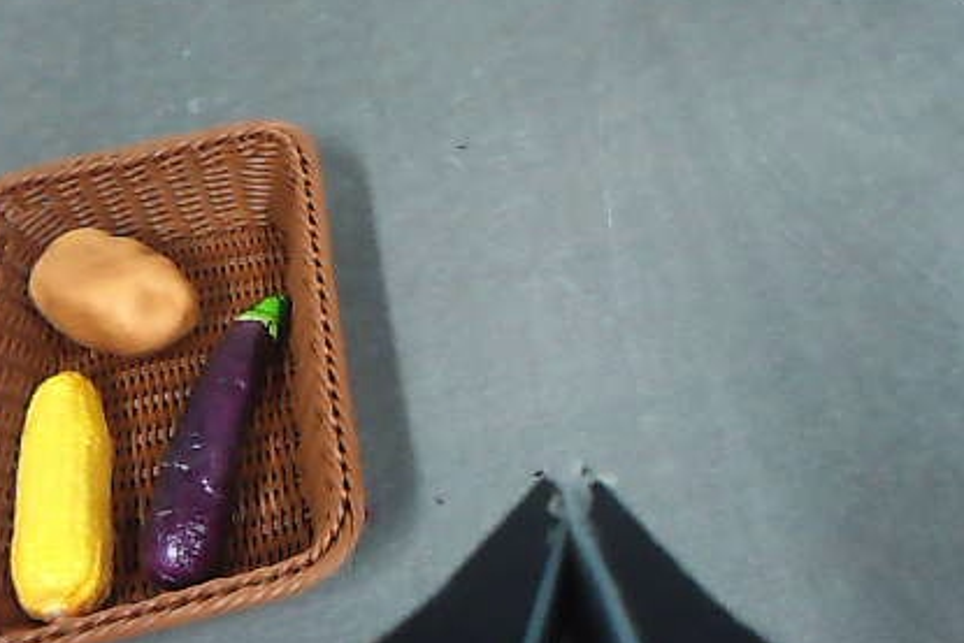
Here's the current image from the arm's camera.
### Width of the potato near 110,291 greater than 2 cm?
Yes.

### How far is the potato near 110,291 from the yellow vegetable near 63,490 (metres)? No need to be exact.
Approx. 0.10 m.

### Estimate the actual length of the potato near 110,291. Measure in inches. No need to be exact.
Approx. 3 in.

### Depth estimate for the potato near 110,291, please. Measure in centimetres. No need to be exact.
Approx. 52 cm.

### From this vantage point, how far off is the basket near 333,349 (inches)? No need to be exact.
Approx. 20 in.

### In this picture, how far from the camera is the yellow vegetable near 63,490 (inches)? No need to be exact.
Approx. 19 in.

